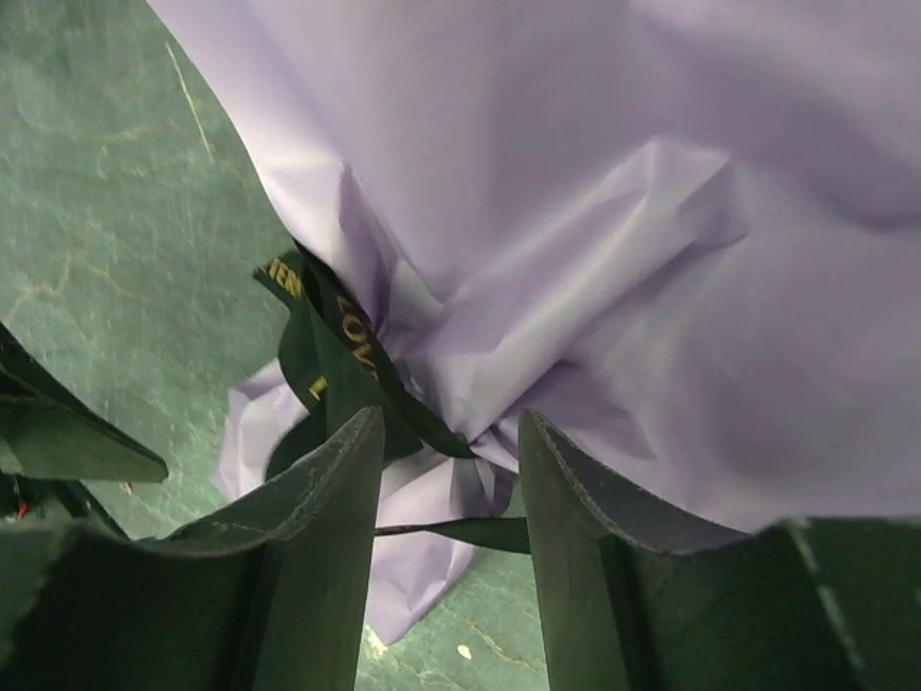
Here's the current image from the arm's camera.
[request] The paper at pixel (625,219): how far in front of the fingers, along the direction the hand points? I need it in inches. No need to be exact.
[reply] Something like 1 in.
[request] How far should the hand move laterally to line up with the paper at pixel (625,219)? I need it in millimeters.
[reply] 40 mm right, approximately.
